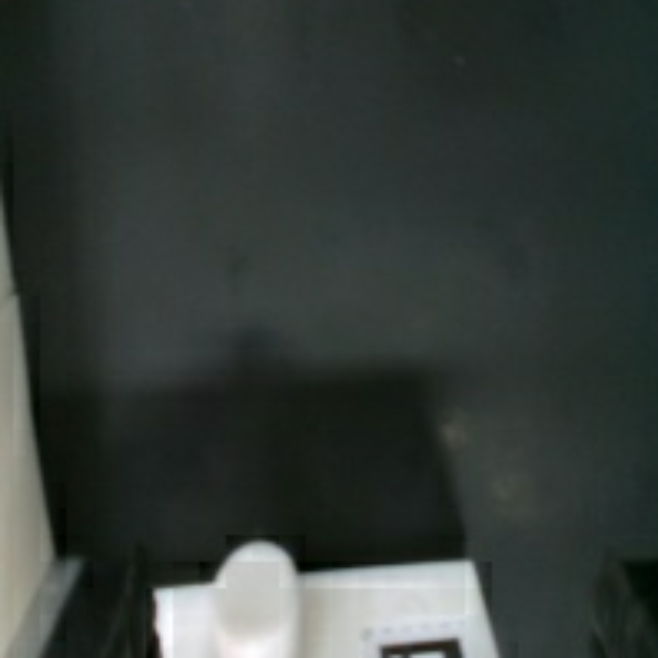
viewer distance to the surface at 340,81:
0.119 metres
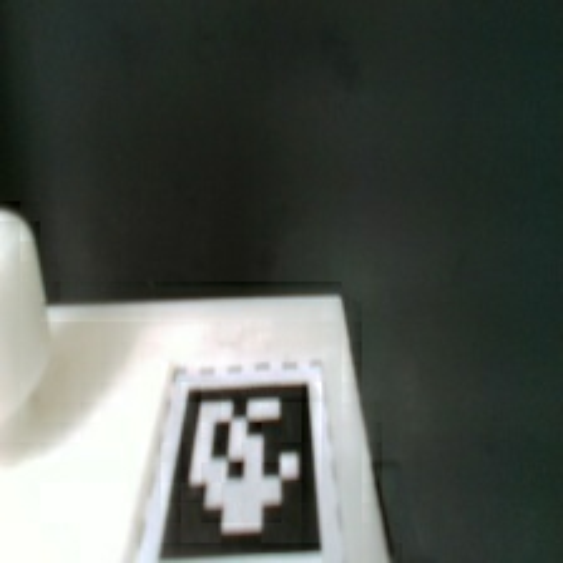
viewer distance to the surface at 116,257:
0.132 metres
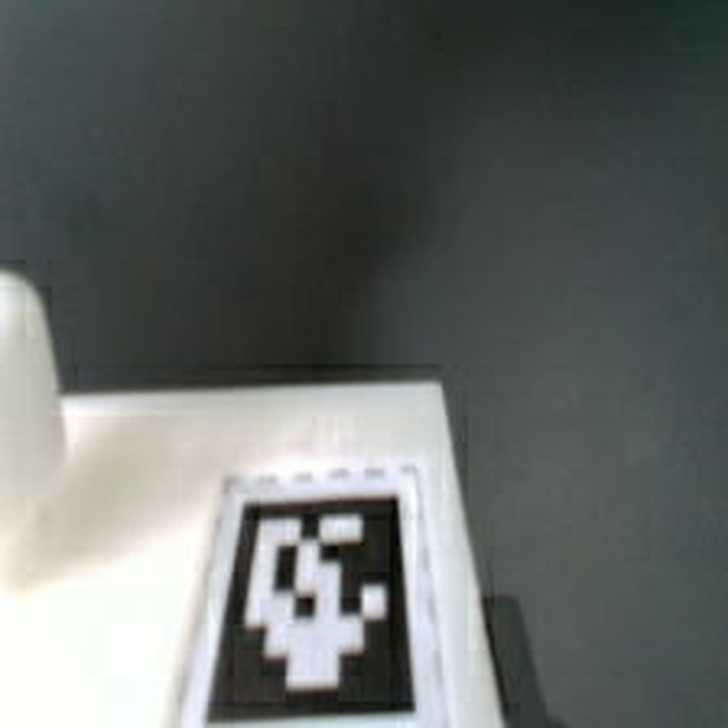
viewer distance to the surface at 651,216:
0.110 metres
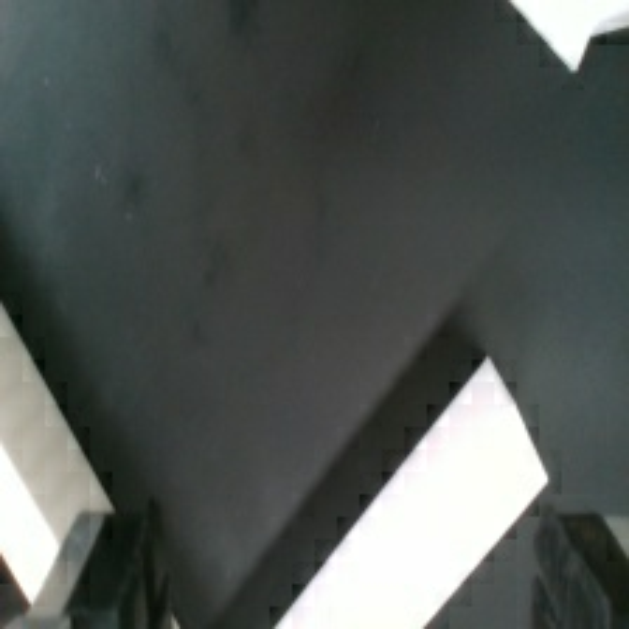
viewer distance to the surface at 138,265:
0.186 metres
